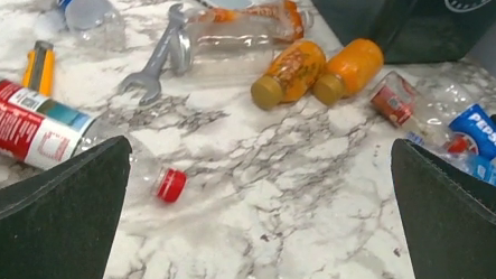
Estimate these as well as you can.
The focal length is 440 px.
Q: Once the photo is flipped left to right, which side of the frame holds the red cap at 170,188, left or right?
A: Right
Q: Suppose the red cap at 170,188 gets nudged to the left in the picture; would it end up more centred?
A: No
